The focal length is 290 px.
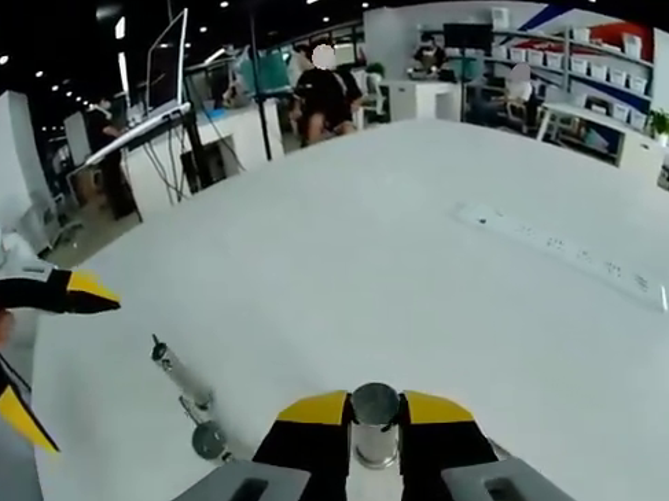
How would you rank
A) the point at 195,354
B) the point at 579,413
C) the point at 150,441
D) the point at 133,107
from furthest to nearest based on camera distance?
the point at 133,107
the point at 195,354
the point at 150,441
the point at 579,413

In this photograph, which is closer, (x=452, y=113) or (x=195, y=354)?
(x=195, y=354)

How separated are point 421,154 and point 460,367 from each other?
48.2 centimetres

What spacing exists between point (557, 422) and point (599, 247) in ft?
0.837

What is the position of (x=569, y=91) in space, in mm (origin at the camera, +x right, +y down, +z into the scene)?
(3422, -2488, 2806)

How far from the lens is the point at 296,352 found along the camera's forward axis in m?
0.209

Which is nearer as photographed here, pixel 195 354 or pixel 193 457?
pixel 193 457

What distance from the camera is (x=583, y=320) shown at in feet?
0.590

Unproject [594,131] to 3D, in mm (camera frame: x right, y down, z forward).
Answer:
(3617, -1795, 2642)

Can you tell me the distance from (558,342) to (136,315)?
16.01 inches

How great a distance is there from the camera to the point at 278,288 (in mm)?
272

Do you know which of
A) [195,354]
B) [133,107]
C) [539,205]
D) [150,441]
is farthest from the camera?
[133,107]

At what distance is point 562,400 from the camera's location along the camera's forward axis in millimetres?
133

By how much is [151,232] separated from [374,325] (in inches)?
16.22

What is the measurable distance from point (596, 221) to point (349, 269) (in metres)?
0.372

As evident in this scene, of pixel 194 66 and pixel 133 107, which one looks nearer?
pixel 133 107

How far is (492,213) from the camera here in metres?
0.339

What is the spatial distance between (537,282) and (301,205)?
1.042 feet

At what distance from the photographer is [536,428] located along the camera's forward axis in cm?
12.4

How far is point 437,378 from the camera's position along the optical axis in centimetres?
17.4

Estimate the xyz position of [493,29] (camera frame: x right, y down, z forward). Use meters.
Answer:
(2.576, -3.857, 3.342)

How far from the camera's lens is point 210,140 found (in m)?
1.837

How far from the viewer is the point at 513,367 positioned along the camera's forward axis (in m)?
0.166
